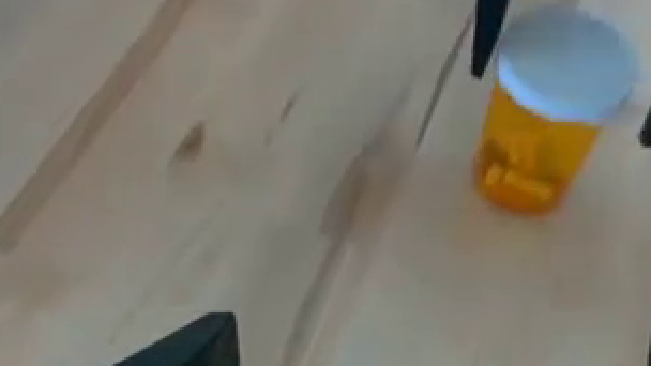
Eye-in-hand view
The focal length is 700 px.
How far does the camera sit from the orange bottle @ <547, 105>, in cm? Round it. around 21 cm
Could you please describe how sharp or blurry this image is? The image is somewhat blurry and soft, with little fine detail.
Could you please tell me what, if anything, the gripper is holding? Nothing
Where along the depth axis is pixel <258, 345>, counting from the camera, in cm? Round it. around 23 cm
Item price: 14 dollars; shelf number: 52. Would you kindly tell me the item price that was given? 14 dollars
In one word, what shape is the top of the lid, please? Round
